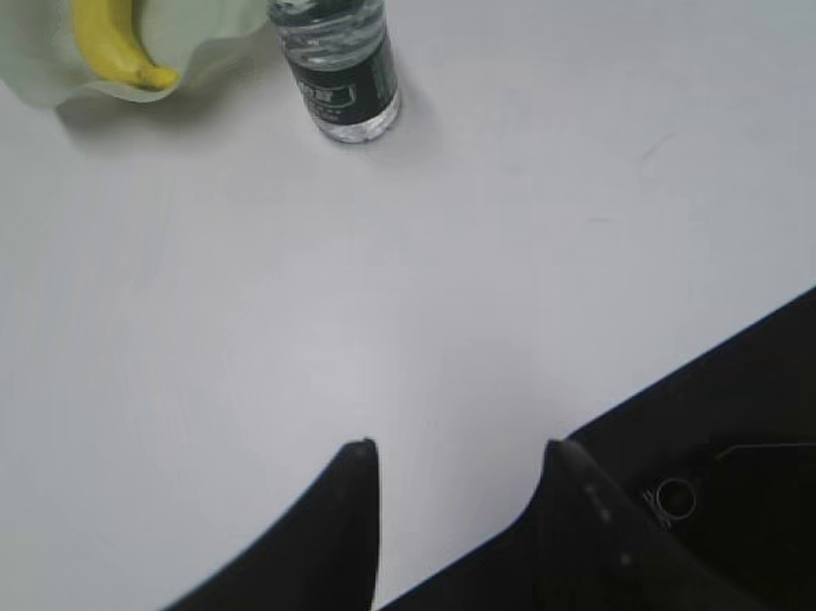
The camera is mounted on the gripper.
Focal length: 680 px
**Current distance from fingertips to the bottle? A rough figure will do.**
11 in.

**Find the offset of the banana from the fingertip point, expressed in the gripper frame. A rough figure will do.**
Left by 8 in, then up by 3 in, then forward by 14 in.

